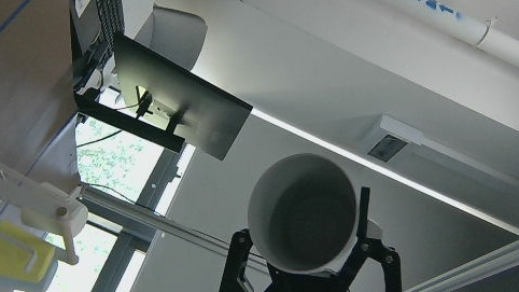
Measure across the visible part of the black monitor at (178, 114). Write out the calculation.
Real span ≈ 31.2 cm
Edges: (119, 82), (231, 144)
Apparent span = √((231 - 119)² + (144 - 82)²) = 128 px
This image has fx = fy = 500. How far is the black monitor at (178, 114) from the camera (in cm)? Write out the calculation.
Distance from the camera = focal length × real span / apparent span = 500 × 31.2 / 128 = 121.9 cm
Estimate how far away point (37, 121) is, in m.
0.893
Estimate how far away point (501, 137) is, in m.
2.519
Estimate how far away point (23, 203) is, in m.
0.653
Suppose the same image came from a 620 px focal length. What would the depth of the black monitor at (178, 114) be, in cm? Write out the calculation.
Distance from the camera = focal length × real span / apparent span = 620 × 31.2 / 128 = 151.1 cm
